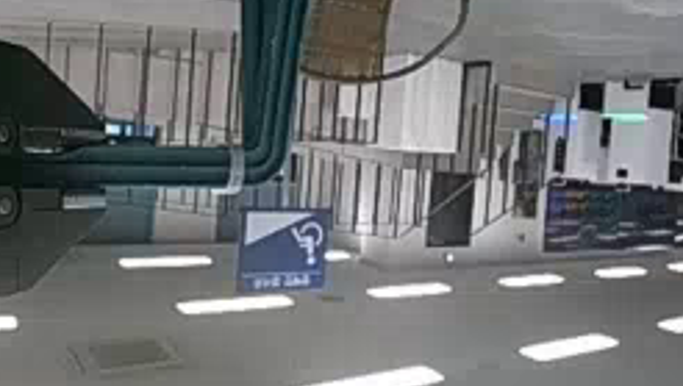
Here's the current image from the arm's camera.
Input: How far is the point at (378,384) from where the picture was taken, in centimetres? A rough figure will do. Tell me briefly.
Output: The point at (378,384) appears at a camera distance of 439 cm.
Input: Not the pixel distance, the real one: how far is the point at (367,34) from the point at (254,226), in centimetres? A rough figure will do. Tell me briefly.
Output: The point at (367,34) and the point at (254,226) are 217 cm apart.
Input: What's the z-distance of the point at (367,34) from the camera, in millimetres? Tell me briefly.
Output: Relative to the camera, the point at (367,34) sits at a depth of 2122 mm.
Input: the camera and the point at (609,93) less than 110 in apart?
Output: No
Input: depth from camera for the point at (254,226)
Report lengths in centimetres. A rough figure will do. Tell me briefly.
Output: Looking through the camera, the point at (254,226) is about 403 cm away.
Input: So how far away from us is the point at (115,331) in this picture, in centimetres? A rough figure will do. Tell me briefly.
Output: Relative to the camera, the point at (115,331) sits at a depth of 517 cm.
